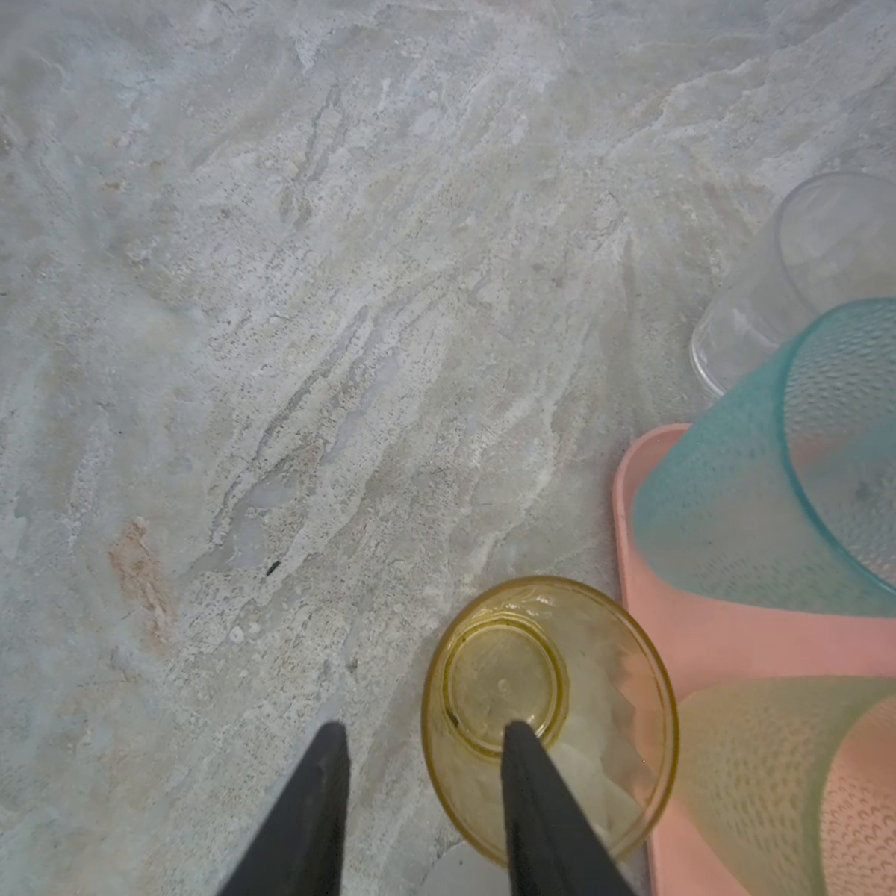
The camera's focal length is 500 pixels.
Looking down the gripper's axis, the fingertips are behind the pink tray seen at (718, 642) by 10 centimeters.
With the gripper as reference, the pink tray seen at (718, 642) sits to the right.
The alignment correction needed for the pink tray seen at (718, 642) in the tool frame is 13 centimeters right and 8 centimeters down.
